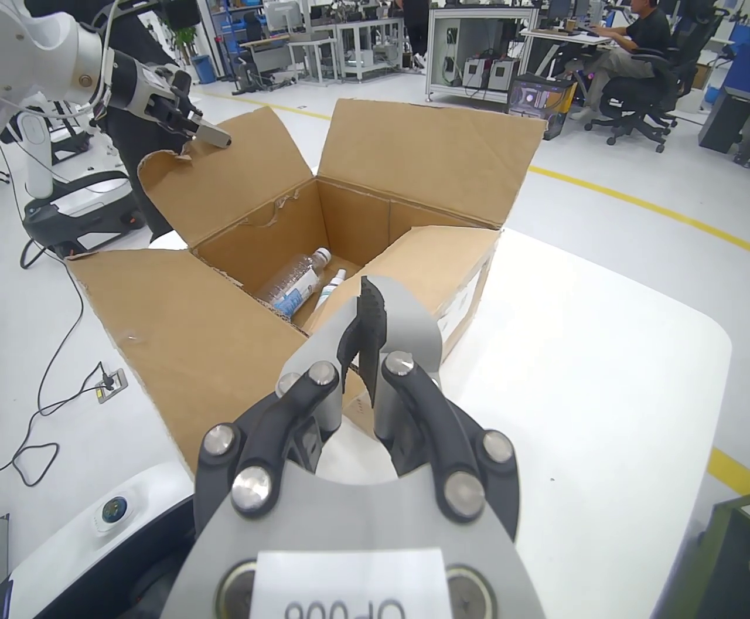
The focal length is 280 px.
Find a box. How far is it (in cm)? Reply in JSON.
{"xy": [381, 179], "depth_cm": 39.5}
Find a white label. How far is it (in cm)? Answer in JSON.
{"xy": [378, 583], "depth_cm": 4.6}
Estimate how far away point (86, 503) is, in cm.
82.1
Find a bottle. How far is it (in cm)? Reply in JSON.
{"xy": [297, 280], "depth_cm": 45.7}
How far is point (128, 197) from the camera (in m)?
1.764
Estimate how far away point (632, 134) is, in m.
2.314
